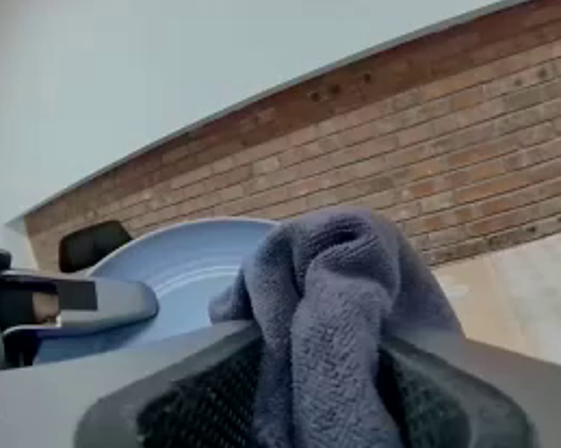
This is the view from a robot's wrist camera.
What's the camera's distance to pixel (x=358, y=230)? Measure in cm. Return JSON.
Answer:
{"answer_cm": 10.0}
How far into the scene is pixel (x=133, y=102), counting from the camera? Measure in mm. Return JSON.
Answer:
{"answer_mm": 1273}
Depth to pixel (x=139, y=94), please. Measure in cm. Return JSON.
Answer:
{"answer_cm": 124.3}
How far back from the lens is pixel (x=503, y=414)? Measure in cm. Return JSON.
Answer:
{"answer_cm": 5.4}
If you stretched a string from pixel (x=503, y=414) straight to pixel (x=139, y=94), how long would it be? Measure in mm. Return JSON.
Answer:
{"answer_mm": 1462}
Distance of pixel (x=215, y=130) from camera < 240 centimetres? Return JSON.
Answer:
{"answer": true}
